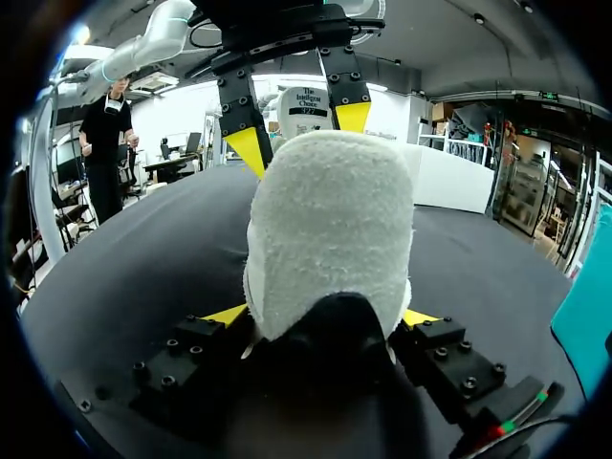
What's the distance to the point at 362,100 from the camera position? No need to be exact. roughly 102 millimeters
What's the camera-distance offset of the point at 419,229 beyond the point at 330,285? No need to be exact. roughly 238 millimeters
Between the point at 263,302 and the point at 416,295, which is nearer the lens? the point at 263,302
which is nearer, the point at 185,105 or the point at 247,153 the point at 247,153
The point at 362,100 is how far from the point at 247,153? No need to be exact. roughly 79 millimeters
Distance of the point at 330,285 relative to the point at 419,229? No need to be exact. roughly 288 millimeters
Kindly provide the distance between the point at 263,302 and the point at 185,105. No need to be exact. roughly 5807 millimeters
